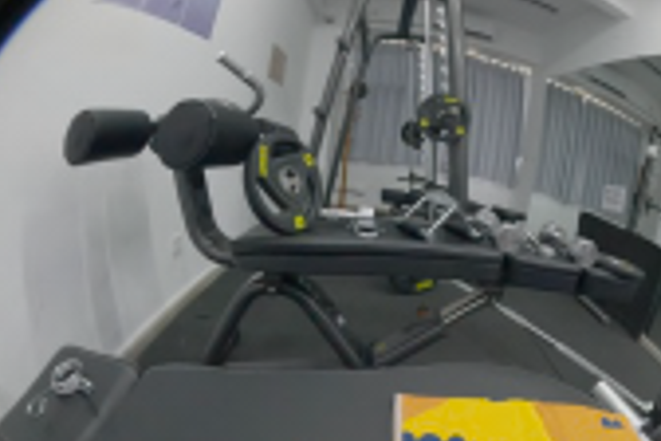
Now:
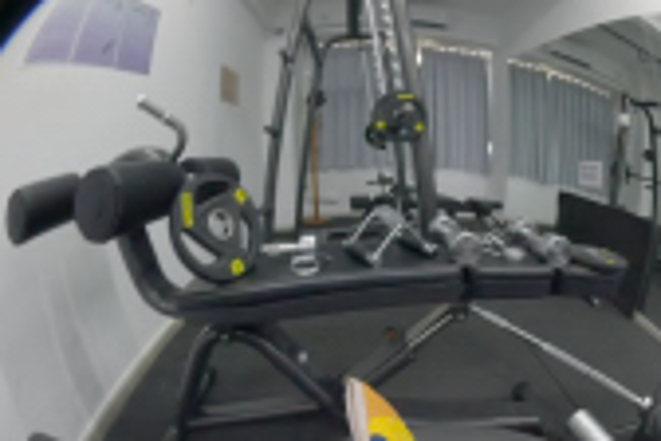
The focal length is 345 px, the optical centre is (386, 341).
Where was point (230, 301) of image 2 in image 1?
[291, 249]
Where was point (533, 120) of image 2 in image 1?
[563, 140]
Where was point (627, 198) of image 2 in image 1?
[644, 228]
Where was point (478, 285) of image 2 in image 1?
[514, 272]
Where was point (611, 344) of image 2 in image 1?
[617, 359]
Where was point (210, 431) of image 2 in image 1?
hidden
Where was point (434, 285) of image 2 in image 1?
[479, 265]
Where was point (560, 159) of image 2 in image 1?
[585, 181]
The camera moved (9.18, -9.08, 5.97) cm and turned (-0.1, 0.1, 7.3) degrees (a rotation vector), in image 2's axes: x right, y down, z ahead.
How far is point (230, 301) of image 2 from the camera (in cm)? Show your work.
In image 1: (291, 249)
Lens distortion: too large to triangulate
Depth ≈ 66.6 cm
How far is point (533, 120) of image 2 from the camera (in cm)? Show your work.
In image 1: (563, 140)
Lens distortion: too large to triangulate
Depth ≈ 391.7 cm
